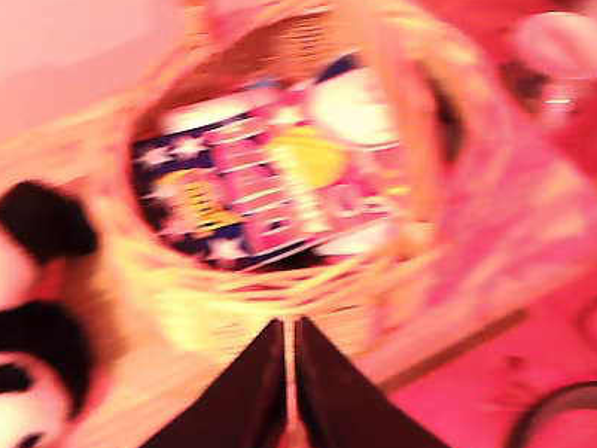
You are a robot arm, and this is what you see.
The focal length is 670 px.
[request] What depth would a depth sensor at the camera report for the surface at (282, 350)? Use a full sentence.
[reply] The depth of the surface at (282, 350) is 4.5in.
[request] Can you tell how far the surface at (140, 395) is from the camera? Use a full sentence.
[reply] Looking through the camera, the surface at (140, 395) is about 15.3in away.
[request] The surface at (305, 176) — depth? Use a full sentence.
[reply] Measured from the camera, the surface at (305, 176) is 13.6in away.
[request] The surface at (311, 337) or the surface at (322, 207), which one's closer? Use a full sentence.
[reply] In the depth comparison of the surface at (322, 207) and the surface at (311, 337), the closer one is the surface at (311, 337).
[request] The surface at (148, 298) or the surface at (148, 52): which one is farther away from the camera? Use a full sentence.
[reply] Between the surface at (148, 298) and the surface at (148, 52), the one lying at greater depth is the surface at (148, 52).
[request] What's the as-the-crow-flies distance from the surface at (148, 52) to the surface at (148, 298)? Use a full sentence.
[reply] The distance separating the surface at (148, 52) and the surface at (148, 298) is roughly 14.9in.
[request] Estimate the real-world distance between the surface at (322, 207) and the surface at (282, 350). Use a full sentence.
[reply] distance from the surface at (322, 207) to the surface at (282, 350) is roughly 8.8in
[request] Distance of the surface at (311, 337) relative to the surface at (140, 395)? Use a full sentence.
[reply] In the real scene, the surface at (140, 395) and the surface at (311, 337) are separated by 11.6in, point to point.
